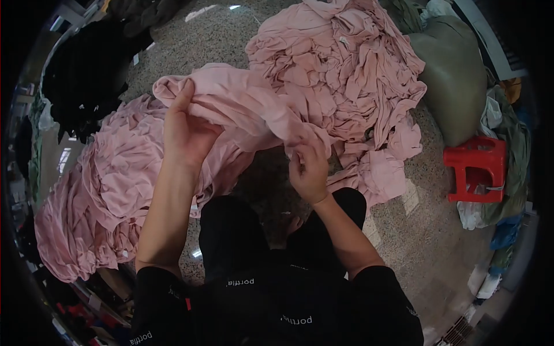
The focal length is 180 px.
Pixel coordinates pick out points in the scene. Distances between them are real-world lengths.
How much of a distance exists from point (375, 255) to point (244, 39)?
950 millimetres

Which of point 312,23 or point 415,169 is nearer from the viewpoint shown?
point 312,23

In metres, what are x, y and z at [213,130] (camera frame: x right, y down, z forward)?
(-0.086, -0.056, 0.242)

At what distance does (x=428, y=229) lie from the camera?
82.2 cm

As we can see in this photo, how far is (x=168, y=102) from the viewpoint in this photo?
0.657 ft

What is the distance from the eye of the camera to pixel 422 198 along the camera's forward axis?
788mm

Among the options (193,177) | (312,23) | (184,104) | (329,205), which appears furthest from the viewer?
(312,23)

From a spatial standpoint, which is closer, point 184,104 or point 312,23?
point 184,104

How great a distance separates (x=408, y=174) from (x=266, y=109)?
0.912 meters

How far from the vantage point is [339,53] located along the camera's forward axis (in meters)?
0.493

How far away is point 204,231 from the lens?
423mm

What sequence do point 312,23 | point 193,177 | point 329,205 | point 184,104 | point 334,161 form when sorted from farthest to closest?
point 334,161 → point 312,23 → point 329,205 → point 193,177 → point 184,104

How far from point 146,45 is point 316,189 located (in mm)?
1165

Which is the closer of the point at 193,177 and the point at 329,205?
the point at 193,177

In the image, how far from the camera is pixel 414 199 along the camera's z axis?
2.562 feet

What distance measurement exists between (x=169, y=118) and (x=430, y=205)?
52.42 inches

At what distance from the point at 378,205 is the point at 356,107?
493 mm

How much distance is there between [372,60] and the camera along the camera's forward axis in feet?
1.693

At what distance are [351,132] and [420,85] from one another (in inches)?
17.91

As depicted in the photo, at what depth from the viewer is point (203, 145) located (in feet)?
0.734

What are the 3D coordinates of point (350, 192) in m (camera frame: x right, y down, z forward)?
(0.217, 0.066, 0.465)

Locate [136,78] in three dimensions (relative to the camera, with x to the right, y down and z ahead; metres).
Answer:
(-0.745, -0.493, 0.648)

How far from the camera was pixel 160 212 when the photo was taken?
0.203 meters
